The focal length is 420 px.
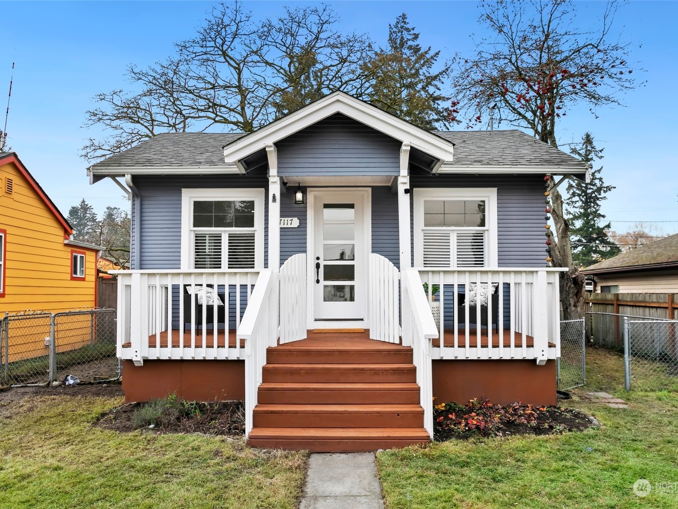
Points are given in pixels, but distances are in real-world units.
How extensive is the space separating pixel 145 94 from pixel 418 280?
1386cm

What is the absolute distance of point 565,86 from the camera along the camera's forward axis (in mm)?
12217

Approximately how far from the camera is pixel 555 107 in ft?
38.7

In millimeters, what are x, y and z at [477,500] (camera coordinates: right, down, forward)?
(919, 1630, 2755)

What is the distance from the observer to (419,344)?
163 inches

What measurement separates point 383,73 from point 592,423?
45.8 feet

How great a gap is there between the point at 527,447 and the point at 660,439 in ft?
4.59

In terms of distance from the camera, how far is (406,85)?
633 inches

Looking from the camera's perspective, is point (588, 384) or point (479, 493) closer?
point (479, 493)

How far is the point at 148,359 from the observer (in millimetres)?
4803

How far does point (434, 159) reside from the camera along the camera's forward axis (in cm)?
545

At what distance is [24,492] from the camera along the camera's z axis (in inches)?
114

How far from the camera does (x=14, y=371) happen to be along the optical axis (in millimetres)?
6717

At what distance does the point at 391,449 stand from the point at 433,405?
111 cm

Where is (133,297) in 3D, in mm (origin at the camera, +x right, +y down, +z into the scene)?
(-2315, 481, 4690)

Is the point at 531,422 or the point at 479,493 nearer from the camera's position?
the point at 479,493

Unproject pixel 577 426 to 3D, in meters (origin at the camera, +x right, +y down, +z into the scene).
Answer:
(2.41, 1.73, 4.18)

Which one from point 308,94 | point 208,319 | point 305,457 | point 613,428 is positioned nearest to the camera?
point 305,457

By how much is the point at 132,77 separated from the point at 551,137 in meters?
14.0

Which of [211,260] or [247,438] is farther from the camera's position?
[211,260]

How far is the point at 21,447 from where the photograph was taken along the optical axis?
3763mm

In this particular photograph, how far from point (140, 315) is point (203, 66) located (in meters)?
12.8

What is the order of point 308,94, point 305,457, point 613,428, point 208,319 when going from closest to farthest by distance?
point 305,457 < point 613,428 < point 208,319 < point 308,94
